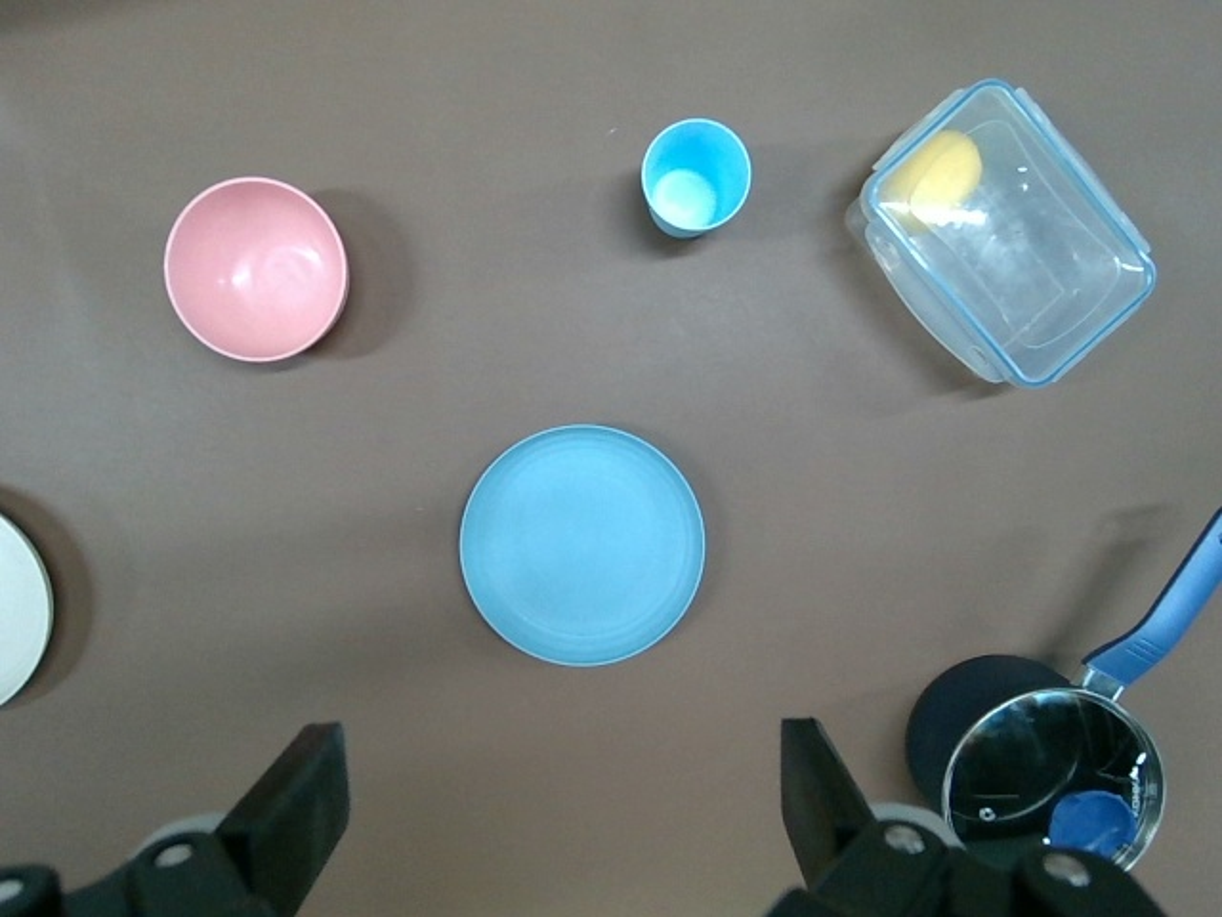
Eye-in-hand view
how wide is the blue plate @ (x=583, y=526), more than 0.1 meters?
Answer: yes
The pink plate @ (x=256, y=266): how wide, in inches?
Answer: My estimate is 5.2 inches.
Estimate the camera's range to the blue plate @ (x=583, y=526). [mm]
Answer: It's 622 millimeters away.
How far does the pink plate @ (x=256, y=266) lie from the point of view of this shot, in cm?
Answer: Its depth is about 58.9 centimeters.
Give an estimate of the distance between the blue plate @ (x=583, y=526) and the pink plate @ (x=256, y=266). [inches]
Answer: My estimate is 13.3 inches.
